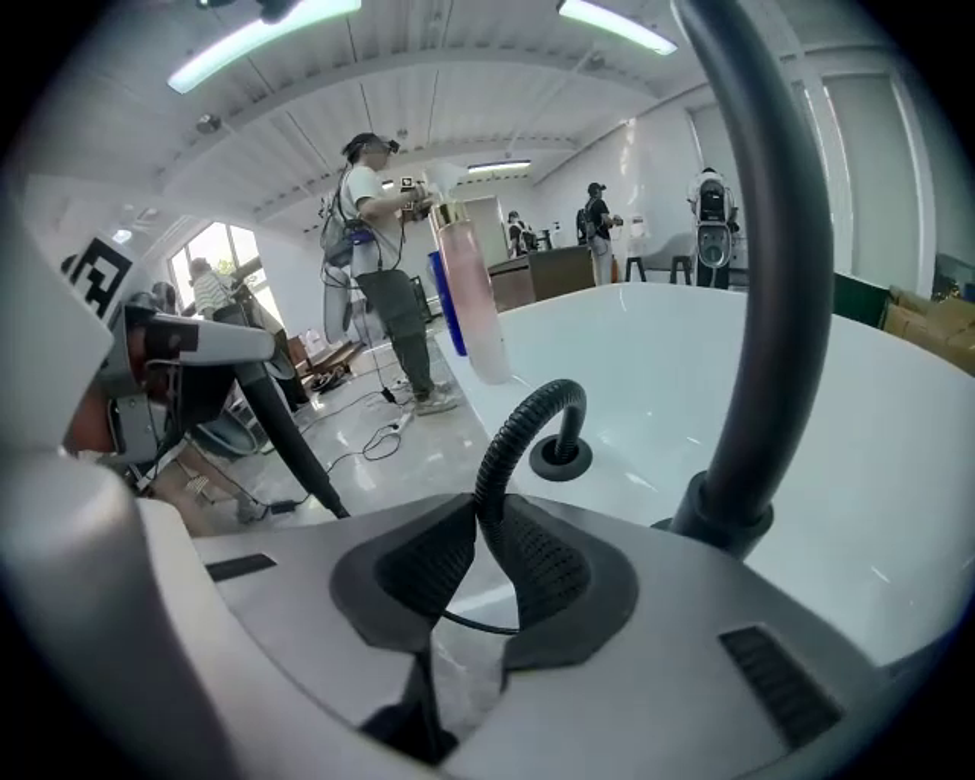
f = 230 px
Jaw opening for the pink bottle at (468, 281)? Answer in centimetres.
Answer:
4.7 centimetres
